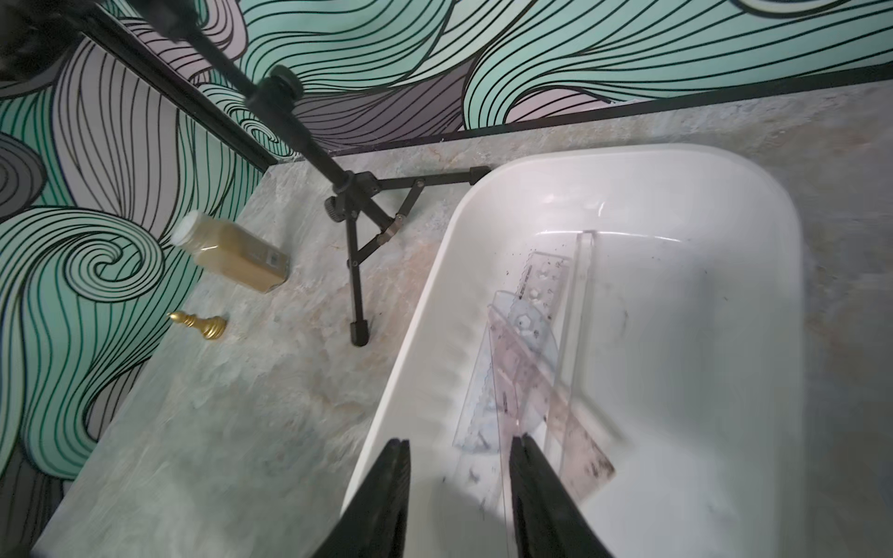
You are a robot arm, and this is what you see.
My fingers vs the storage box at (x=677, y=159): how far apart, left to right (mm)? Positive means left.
-119
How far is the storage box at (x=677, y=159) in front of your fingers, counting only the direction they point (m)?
0.115
